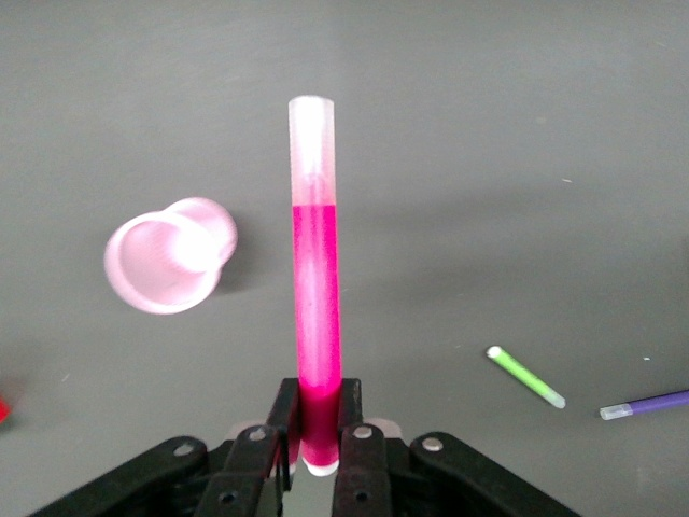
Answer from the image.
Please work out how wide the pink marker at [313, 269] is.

16 mm

